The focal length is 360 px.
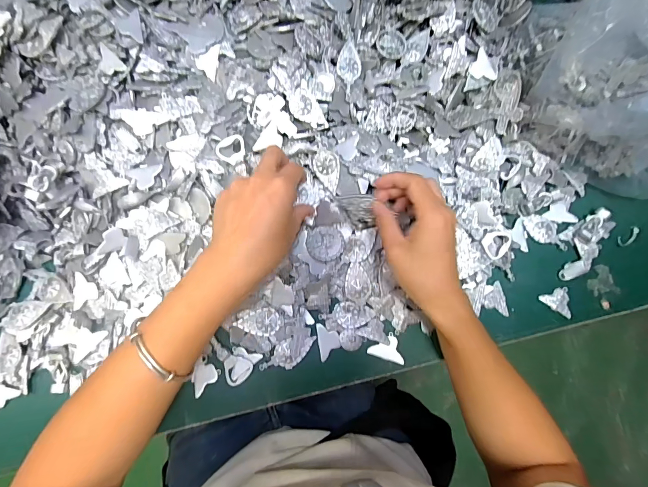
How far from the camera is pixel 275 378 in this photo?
359 mm

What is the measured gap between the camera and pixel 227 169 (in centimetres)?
36.4

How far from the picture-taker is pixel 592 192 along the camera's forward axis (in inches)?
15.76

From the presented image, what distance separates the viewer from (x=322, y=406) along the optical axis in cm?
44.9

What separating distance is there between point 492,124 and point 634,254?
240 mm

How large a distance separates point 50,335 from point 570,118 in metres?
0.58

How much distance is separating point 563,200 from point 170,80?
441 millimetres

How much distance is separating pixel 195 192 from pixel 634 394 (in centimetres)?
139.6

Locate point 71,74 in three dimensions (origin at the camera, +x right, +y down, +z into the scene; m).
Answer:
(-0.260, -0.174, 0.370)

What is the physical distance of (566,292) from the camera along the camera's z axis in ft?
1.24

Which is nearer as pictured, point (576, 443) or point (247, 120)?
point (247, 120)

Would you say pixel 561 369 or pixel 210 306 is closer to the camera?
pixel 210 306

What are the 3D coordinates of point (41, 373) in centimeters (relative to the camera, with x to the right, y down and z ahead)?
(-28.1, 12.9, 35.7)

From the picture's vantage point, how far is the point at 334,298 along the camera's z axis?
14.79 inches

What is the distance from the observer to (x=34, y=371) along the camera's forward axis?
35.3 centimetres

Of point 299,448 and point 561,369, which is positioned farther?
point 561,369

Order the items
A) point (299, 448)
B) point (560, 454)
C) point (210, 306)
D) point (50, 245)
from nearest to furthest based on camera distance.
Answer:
point (210, 306)
point (560, 454)
point (50, 245)
point (299, 448)

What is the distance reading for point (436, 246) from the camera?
0.28 meters

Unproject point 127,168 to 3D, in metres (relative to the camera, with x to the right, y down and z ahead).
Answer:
(-0.194, -0.074, 0.354)

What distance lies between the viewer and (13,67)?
36.8 centimetres

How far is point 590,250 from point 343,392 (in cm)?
33.5

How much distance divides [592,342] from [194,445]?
3.806 feet

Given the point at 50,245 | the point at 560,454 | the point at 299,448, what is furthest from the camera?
the point at 299,448
